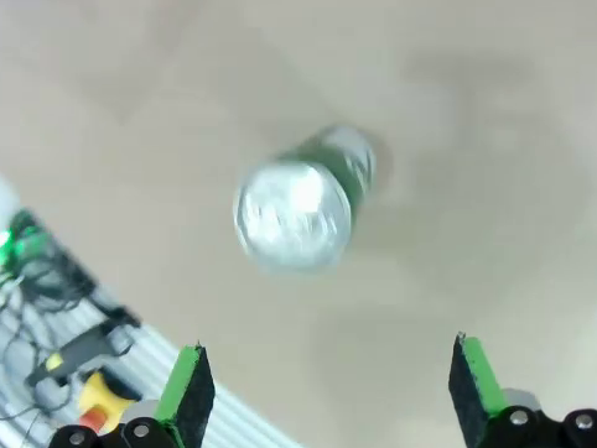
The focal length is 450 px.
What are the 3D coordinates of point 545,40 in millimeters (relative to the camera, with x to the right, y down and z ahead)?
(166, -124, 257)

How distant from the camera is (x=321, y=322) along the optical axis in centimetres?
36.8

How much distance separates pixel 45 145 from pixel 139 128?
11.3 cm

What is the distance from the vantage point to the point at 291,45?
0.986ft

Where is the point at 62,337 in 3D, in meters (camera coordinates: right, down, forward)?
(-0.373, 0.179, 0.635)

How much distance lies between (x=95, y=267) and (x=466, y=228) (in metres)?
0.333

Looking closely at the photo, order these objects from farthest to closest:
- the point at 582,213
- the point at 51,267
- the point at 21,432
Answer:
1. the point at 21,432
2. the point at 51,267
3. the point at 582,213

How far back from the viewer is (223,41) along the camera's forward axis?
311 mm

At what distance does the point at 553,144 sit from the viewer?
10.98 inches

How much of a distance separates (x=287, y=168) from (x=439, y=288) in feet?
0.630

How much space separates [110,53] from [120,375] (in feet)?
1.648

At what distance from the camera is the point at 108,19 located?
1.062 feet

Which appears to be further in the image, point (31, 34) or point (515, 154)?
point (31, 34)

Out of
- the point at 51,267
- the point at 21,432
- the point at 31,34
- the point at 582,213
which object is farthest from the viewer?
the point at 21,432

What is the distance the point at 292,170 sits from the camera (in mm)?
196

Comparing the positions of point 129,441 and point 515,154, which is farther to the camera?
point 515,154

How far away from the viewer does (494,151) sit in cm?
29.2

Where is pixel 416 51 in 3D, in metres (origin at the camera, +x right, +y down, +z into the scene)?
(0.079, -0.116, 0.283)

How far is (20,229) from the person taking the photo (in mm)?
551

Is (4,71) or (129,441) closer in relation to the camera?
(129,441)

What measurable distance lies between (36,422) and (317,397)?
2.123 ft

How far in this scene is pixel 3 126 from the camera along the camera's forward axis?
385 millimetres

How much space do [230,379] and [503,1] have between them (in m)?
0.390
